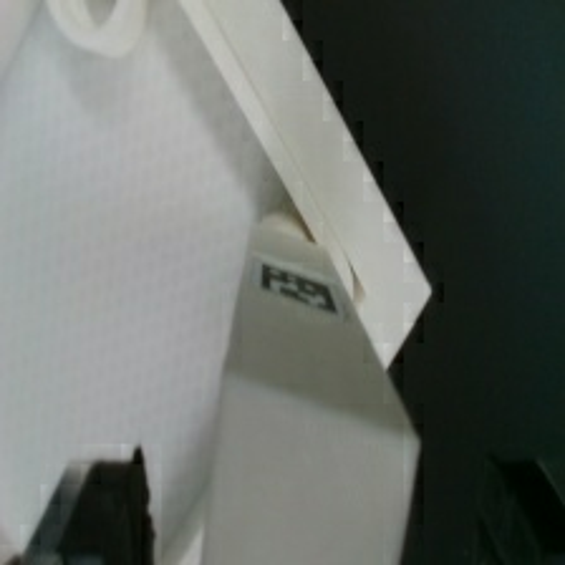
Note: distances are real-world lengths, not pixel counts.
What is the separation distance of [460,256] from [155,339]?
15.6 centimetres

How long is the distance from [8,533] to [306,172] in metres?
0.186

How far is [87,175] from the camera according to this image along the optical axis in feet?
0.613

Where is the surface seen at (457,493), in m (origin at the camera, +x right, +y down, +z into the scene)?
(0.094, 0.067, 0.221)

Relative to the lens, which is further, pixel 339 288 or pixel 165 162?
pixel 165 162

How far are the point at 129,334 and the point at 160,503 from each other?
5.3cm

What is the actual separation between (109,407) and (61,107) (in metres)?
0.084

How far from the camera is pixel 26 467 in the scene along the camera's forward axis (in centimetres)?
20.2

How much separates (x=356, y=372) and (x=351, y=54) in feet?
0.440

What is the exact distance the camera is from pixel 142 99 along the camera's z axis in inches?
7.25

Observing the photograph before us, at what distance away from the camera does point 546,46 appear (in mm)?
195

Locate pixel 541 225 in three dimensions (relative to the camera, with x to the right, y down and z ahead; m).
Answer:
(0.131, -0.015, 0.206)

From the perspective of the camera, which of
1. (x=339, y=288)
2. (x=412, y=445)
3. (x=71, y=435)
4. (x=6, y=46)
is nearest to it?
(x=412, y=445)

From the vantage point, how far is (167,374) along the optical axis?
0.659 ft

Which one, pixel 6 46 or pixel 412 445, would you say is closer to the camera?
pixel 412 445

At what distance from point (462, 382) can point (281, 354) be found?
0.172 m

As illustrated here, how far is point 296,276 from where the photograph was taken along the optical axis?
0.121 meters

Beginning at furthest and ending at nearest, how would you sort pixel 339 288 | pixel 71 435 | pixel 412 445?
pixel 71 435, pixel 339 288, pixel 412 445

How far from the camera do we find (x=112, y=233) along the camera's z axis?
0.191m

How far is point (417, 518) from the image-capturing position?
0.726 ft

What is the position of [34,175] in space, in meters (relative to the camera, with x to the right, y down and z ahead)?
(-0.117, -0.027, 0.186)

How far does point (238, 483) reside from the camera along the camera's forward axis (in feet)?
0.199
